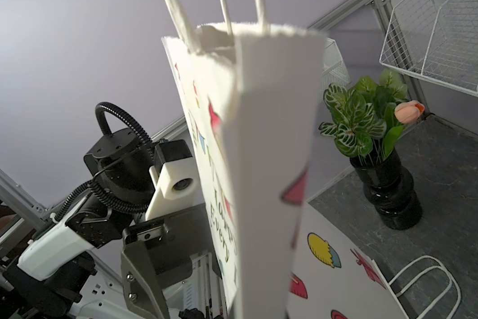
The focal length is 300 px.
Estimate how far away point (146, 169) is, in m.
0.336
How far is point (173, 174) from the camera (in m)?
0.268
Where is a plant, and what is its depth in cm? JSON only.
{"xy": [367, 127], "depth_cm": 54.6}
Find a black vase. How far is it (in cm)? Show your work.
Position in the image: (388, 180)
Edges: (366, 198), (412, 179)
Size in pixels = sqrt((412 - 366)**2 + (198 - 179)**2) = 50 px
Physical size ~ 9.9 cm
Distance from the camera = focal length * physical size / size in pixels = 300 * 9.9 / 50 = 59.4 cm
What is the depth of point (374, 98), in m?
0.596
